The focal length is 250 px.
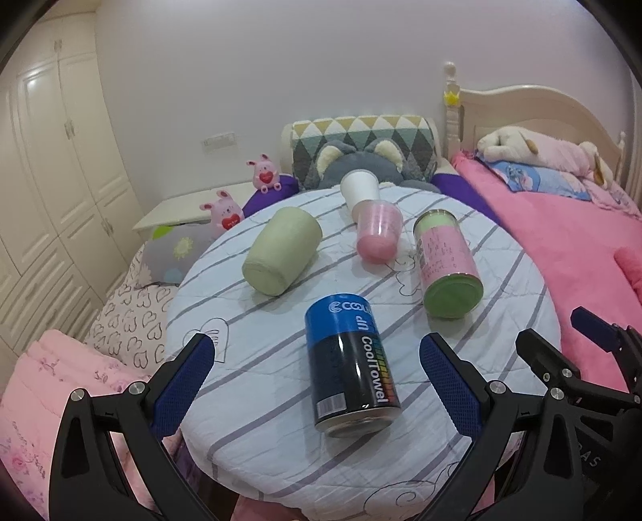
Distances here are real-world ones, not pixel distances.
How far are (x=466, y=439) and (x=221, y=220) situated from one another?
716mm

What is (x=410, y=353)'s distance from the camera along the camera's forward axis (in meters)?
0.22

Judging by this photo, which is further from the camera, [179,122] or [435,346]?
[179,122]

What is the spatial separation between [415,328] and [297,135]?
106.9 cm

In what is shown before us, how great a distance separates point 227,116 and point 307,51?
22.38 inches

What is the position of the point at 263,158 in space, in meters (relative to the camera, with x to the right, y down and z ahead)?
(-0.211, -0.427, 0.924)

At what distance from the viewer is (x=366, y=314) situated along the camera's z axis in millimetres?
203

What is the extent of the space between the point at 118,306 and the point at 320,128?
4.473 ft

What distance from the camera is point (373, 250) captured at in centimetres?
30.7

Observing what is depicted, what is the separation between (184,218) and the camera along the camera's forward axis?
120.5 centimetres

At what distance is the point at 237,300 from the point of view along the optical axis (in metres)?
0.31

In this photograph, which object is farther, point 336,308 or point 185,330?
point 185,330

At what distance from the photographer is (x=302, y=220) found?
0.32 m

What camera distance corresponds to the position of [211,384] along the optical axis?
0.22m

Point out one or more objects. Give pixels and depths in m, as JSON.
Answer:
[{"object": "pink cup", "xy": [379, 232], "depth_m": 0.298}, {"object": "table", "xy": [401, 460], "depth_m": 0.139}, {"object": "can", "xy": [351, 370], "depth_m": 0.157}, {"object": "jar", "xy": [447, 264], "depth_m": 0.216}, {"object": "green cup", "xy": [283, 250], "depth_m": 0.290}, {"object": "white cup", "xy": [360, 188], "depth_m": 0.397}]

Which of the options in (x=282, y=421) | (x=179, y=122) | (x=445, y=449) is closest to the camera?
(x=445, y=449)

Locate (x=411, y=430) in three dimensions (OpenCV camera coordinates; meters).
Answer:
(0.078, 0.137, 0.159)

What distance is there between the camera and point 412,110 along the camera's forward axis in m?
0.99
